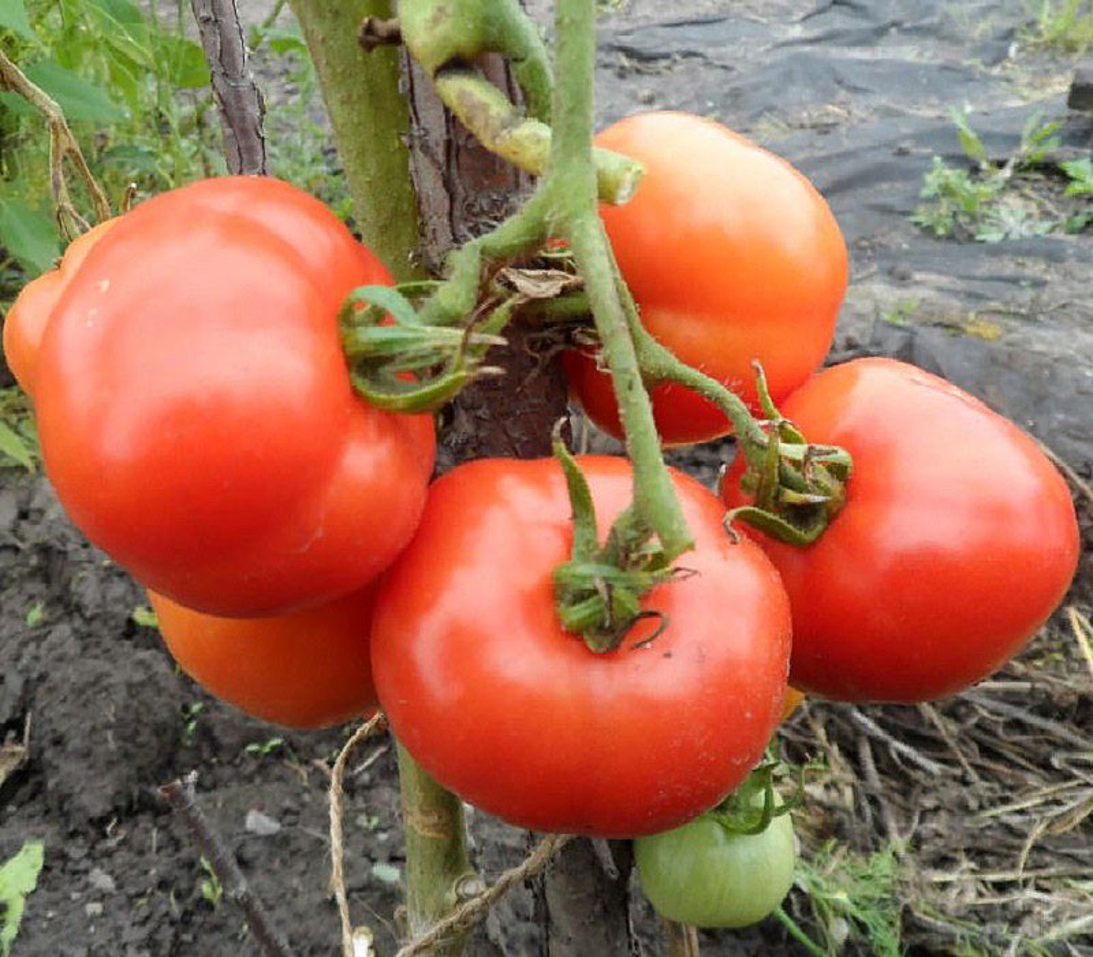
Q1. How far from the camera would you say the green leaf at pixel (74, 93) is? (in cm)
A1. 67.2

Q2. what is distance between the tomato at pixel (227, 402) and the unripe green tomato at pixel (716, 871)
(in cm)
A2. 23.5

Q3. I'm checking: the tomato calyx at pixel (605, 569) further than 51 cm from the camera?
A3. no

